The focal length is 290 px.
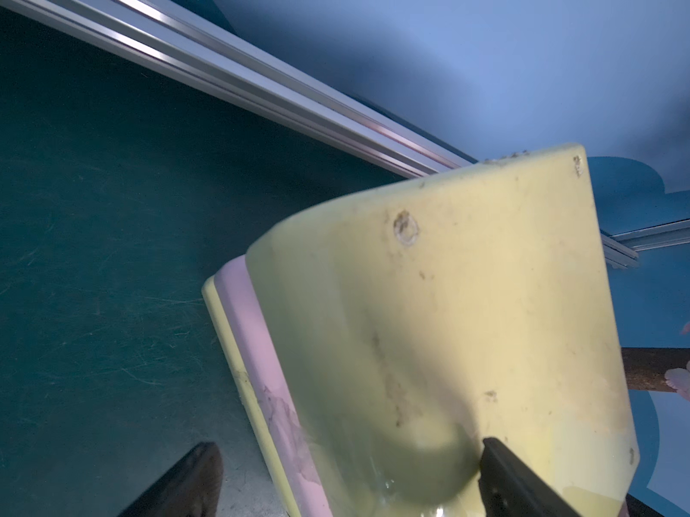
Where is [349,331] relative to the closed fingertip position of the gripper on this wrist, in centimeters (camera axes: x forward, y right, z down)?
(-1.2, -0.1, -3.4)

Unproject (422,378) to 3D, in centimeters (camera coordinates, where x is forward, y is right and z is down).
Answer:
(8.5, 2.3, 3.4)

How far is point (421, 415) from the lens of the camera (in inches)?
3.31

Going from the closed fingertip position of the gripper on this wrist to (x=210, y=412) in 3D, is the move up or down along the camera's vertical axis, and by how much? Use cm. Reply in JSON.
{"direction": "down", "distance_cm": 7.2}

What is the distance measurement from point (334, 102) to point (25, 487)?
344mm

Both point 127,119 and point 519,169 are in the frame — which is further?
point 127,119

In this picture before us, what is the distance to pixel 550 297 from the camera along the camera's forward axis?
0.127 metres

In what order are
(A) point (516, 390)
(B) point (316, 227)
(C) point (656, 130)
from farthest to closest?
(C) point (656, 130) > (A) point (516, 390) > (B) point (316, 227)

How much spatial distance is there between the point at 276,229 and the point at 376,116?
0.234 metres

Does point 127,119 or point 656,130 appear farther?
point 656,130

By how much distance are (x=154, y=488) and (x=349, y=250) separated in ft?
0.242

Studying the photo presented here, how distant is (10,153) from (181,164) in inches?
4.17

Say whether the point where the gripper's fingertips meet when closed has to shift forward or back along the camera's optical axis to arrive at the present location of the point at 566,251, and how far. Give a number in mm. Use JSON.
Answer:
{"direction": "forward", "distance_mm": 44}

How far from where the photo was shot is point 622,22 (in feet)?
0.756

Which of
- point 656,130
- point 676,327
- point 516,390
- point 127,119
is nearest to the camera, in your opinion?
point 516,390

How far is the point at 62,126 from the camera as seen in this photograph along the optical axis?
23.1cm

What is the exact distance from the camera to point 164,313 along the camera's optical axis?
0.804 ft

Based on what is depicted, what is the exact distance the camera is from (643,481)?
54.3 centimetres

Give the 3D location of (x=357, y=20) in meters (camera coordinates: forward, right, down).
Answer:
(0.245, 0.011, -0.183)

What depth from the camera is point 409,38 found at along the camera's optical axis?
0.255 m

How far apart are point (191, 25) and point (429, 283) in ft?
0.775

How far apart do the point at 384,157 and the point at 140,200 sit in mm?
225

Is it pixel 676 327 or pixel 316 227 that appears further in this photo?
pixel 676 327

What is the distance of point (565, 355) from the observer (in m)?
0.131

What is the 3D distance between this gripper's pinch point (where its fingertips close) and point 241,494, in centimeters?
23.5

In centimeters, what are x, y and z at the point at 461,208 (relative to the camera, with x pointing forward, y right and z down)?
(10.0, 4.0, -1.6)

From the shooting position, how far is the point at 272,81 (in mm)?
231
